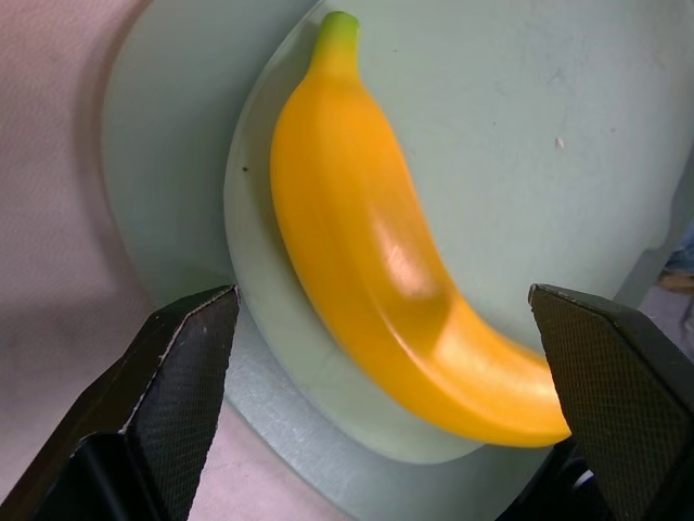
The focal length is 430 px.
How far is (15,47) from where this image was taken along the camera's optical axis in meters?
0.088

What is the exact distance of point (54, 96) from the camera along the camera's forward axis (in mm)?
92

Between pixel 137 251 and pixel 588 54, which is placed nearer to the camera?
pixel 137 251

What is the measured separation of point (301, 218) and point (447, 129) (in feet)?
0.241

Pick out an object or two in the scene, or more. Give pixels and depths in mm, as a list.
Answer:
- banana (380, 270): 100 mm

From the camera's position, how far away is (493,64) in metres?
0.158

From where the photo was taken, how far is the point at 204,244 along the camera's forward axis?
0.345 ft

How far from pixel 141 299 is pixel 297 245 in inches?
1.56

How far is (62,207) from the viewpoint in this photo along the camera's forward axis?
0.093m

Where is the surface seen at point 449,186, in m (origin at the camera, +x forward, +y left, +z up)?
(0.148, -0.035, 0.027)

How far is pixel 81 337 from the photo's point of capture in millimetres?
97

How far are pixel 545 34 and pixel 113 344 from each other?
0.192 metres

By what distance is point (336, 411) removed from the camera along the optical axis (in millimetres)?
126

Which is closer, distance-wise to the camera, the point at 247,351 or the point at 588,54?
the point at 247,351

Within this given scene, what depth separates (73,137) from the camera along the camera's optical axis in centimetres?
9.4

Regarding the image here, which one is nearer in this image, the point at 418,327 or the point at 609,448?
the point at 609,448

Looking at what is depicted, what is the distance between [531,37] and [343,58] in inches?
4.11

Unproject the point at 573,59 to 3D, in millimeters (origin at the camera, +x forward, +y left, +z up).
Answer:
(182, -97, 89)
